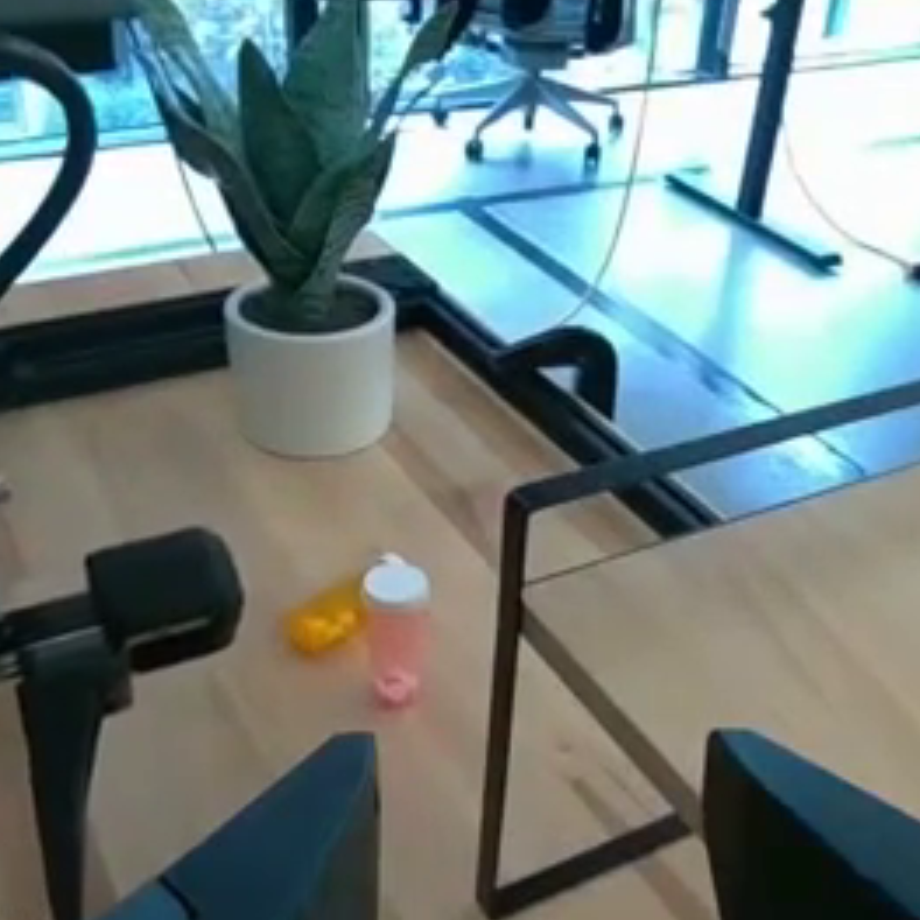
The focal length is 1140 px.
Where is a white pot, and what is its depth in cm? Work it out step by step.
Position in the image: (309, 376)
Endpoints: (233, 376), (393, 362)
Apparent span = sqrt((393 - 233)**2 + (376 - 362)**2) = 161 px
True span ~ 9.2 cm
Depth = focal length * true span / apparent span = 1140 * 9.2 / 161 = 65.1 cm
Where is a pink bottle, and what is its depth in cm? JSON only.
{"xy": [397, 585], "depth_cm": 46.7}
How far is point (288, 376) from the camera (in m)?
0.631
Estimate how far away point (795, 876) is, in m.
0.085
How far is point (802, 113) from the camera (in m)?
4.186
